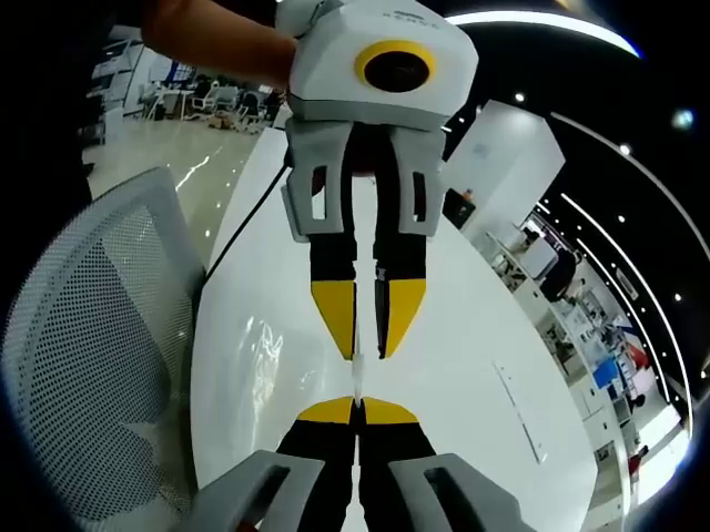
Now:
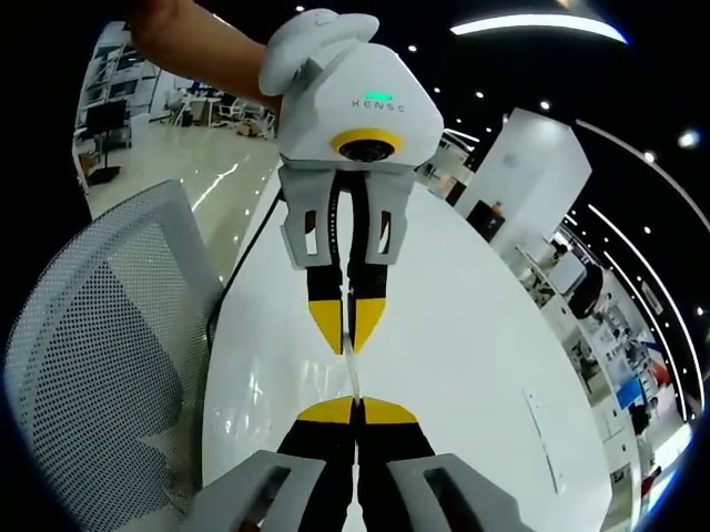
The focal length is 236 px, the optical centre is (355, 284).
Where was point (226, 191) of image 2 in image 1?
[197, 184]
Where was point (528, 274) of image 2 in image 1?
[500, 260]
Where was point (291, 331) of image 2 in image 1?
[271, 313]
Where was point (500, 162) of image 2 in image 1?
[471, 152]
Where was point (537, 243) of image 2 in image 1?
[508, 229]
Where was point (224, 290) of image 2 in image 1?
[206, 277]
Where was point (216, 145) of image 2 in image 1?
[188, 138]
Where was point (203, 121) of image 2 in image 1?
[176, 114]
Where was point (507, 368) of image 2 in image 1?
[480, 346]
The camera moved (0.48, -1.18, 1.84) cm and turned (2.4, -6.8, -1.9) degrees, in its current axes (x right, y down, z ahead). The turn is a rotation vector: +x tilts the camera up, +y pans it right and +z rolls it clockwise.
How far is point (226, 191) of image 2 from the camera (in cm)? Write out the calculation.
Same point in image 1: (197, 184)
Lens distortion: too large to triangulate
Estimated depth: about 215.4 cm
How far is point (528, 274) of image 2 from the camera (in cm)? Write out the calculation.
Same point in image 1: (500, 260)
Lens distortion: too large to triangulate
Estimated depth: about 239.2 cm
